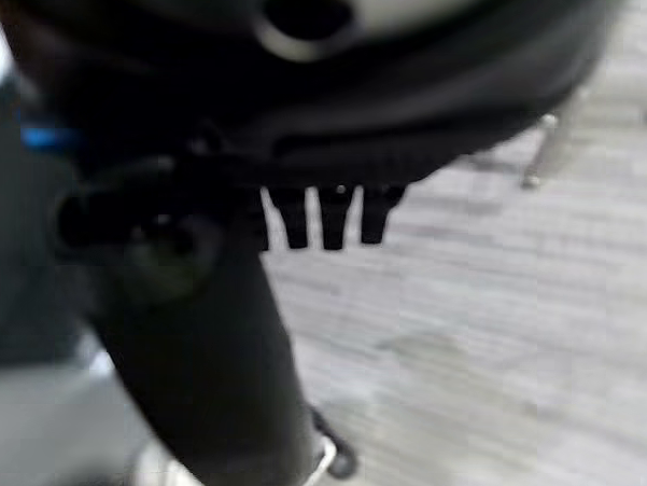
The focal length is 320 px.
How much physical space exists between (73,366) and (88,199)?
0.22 metres

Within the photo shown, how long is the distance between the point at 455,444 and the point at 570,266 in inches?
15.74

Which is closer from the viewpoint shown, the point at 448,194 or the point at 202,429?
the point at 202,429

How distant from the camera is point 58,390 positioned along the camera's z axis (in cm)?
20.1

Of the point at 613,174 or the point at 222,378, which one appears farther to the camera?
the point at 613,174

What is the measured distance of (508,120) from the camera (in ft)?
0.17

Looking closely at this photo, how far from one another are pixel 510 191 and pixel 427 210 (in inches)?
7.17

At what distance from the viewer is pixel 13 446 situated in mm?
173

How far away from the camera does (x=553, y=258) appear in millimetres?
641

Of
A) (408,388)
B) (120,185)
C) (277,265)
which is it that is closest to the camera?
(120,185)

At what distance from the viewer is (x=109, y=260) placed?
0.176 feet

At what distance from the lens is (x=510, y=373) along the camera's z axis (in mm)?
578

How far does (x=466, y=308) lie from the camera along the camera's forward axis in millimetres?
654

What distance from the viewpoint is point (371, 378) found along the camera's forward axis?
2.145ft

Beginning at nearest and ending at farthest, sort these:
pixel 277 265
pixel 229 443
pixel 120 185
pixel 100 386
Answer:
pixel 120 185 < pixel 229 443 < pixel 100 386 < pixel 277 265

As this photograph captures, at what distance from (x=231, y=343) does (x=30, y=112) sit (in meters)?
0.05

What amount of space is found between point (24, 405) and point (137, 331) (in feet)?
0.69

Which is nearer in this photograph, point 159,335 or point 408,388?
point 159,335

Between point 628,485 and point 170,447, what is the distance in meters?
0.70

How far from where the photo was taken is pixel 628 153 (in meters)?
0.69

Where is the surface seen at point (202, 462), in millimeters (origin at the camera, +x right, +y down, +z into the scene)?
(-30, 54, 79)

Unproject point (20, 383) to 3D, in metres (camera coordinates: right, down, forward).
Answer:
(-0.187, 0.086, 0.199)

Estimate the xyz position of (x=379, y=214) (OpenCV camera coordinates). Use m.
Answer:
(0.020, -0.010, 0.120)
